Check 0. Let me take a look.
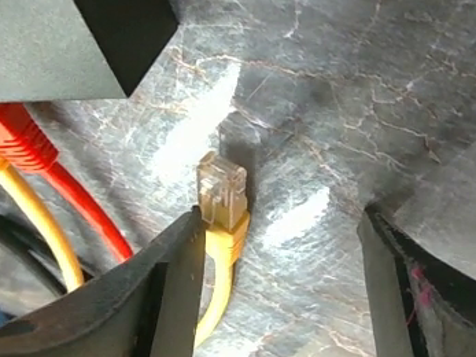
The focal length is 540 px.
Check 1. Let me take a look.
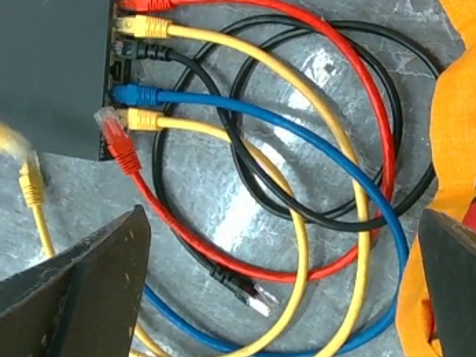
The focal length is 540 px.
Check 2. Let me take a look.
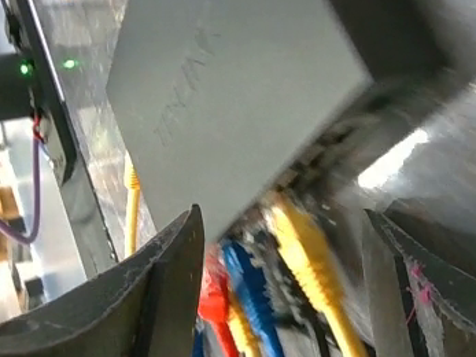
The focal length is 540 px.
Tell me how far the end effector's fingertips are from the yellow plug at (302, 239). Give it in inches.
Something like 0.6 inches.

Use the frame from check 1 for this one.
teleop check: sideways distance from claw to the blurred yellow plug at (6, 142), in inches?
Roughly 7.5 inches to the left for the blurred yellow plug at (6, 142).

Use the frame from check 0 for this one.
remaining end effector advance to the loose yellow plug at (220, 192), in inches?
Something like 0.2 inches.

